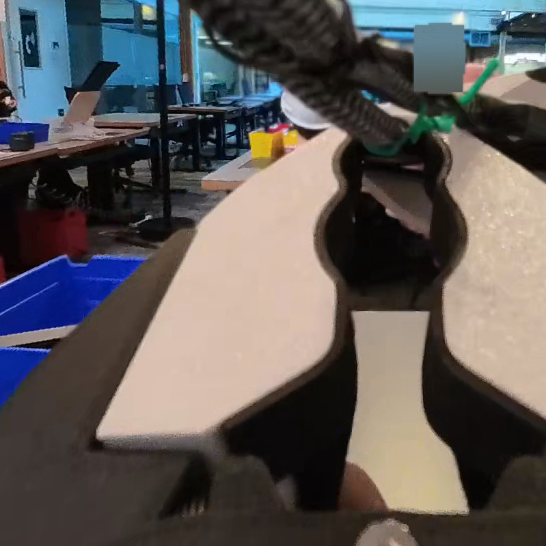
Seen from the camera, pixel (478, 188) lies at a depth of 0.095 meters.
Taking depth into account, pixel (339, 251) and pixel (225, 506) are 0.053 meters apart.
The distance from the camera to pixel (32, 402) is 0.078 meters.
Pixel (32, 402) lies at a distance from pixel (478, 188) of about 0.074 meters.
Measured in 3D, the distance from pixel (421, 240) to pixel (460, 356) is 2.956 meters.
